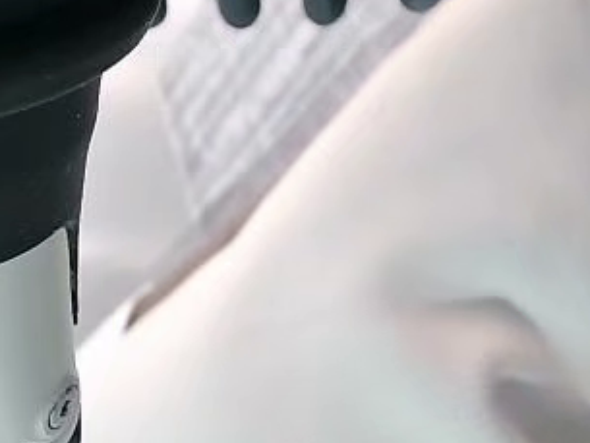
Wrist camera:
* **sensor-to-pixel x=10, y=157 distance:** 67 mm.
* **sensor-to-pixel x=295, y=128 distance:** 868 mm.
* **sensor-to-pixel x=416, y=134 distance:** 298 mm.
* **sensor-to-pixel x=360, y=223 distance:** 274 mm.
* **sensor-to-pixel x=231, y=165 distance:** 996 mm.
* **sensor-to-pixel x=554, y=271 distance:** 247 mm.
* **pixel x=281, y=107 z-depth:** 896 mm.
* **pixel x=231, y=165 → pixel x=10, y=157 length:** 936 mm.
